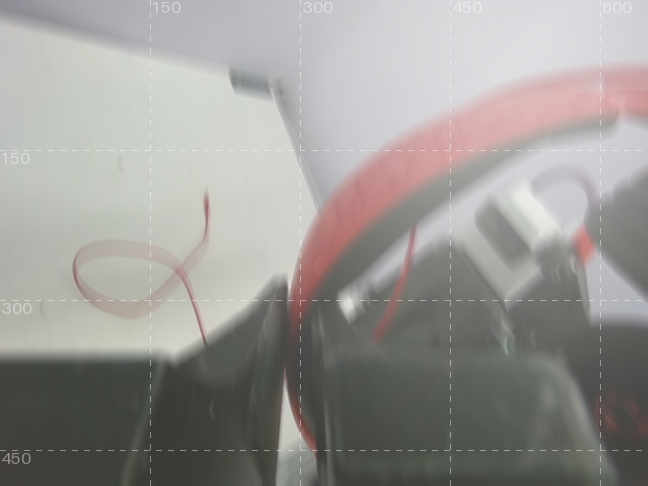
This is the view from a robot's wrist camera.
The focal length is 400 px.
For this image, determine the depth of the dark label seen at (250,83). 33.0 in.
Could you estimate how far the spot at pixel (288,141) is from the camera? That's 33.8 in.
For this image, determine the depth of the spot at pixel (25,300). The spot at pixel (25,300) sits about 17.2 in away.
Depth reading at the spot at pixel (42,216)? 18.8 in.
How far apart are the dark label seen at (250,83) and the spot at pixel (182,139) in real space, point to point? That's roughly 10.1 in.
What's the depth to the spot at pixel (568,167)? It's about 24.1 in away.
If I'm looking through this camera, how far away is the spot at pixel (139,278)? That's 21.0 in.
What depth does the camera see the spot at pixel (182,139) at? Looks like 26.1 in.
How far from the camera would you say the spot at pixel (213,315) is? About 23.2 in.
